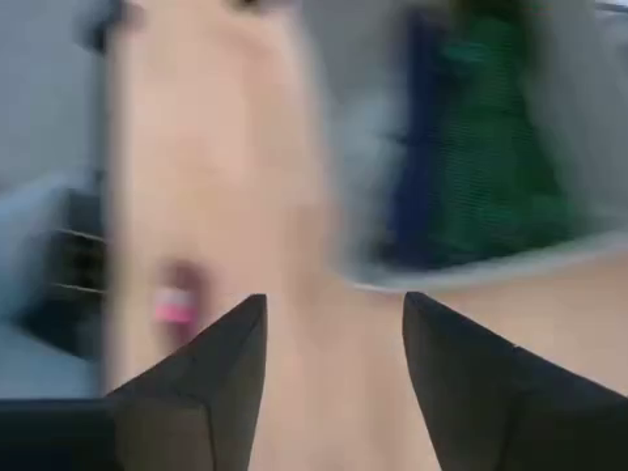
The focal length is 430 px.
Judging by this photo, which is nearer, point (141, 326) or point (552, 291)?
point (552, 291)

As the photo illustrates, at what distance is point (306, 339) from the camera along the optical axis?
262mm

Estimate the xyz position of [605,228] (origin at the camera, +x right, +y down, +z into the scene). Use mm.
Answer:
(148, -4, 219)

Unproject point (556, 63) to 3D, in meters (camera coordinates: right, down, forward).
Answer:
(0.135, -0.096, 0.239)

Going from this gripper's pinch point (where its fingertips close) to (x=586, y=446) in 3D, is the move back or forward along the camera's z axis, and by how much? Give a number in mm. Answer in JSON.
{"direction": "back", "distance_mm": 60}

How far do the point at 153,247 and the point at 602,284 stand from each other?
288 millimetres

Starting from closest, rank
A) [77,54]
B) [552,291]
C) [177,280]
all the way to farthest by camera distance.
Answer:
1. [552,291]
2. [177,280]
3. [77,54]

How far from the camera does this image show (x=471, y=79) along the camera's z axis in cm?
23.9

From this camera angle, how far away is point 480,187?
0.226 m

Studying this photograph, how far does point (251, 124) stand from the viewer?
1.043ft

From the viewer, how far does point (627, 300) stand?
217mm

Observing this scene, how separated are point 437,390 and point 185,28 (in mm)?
380

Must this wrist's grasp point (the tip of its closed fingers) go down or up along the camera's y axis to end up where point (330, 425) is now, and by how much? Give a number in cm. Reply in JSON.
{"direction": "down", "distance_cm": 9.1}

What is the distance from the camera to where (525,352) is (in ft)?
0.244

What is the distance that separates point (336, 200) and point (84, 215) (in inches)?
8.35

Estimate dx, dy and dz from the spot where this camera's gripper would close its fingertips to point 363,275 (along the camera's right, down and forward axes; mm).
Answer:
(23, 5, 148)

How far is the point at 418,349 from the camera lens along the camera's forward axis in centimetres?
9.6

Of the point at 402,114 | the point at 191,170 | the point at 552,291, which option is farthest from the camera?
the point at 191,170

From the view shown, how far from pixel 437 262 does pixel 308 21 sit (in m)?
0.178

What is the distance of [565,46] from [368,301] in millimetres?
181

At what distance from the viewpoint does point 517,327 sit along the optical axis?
0.750 feet

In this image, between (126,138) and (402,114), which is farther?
(126,138)

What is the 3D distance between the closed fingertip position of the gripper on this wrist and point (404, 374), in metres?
0.150

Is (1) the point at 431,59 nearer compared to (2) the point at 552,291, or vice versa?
(2) the point at 552,291

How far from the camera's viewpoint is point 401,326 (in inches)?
9.72

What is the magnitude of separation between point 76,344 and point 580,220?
34.7 centimetres

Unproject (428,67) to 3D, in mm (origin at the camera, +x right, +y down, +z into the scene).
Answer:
(69, -101, 258)
